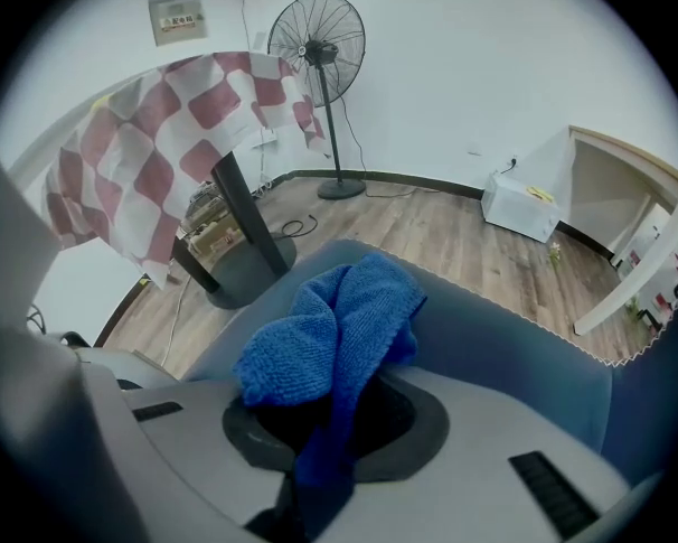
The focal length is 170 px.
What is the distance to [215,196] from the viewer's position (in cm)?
116.6

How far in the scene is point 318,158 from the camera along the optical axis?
1584 mm

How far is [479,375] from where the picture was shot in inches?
3.75

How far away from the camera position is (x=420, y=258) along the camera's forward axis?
0.756 meters

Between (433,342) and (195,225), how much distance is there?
1621 millimetres

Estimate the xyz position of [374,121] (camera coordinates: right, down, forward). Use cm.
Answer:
(28.3, -120.3, 107.3)

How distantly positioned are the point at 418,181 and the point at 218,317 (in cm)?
168.2

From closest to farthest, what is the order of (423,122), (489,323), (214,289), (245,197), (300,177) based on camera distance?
(489,323) → (245,197) → (214,289) → (423,122) → (300,177)

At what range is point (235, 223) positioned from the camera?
47.86 inches

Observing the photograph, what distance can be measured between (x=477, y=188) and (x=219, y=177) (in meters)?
1.609

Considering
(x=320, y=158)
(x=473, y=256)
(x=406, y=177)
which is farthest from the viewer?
(x=320, y=158)

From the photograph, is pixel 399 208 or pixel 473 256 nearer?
pixel 473 256

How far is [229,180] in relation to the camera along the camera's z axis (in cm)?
47.3

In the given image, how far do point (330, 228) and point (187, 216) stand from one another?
3.782 feet

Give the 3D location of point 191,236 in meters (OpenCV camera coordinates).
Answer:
(-1.125, -0.264, 1.037)

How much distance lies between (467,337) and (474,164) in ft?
4.788

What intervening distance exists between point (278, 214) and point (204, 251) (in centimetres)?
64.1

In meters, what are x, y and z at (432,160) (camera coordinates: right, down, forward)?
(0.732, -0.868, 1.082)

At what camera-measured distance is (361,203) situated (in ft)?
3.871

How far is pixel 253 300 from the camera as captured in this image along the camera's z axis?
0.726 metres

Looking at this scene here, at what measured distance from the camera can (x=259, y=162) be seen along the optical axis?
4.981 feet

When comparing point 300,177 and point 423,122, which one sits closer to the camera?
point 423,122

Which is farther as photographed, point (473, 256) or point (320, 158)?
point (320, 158)
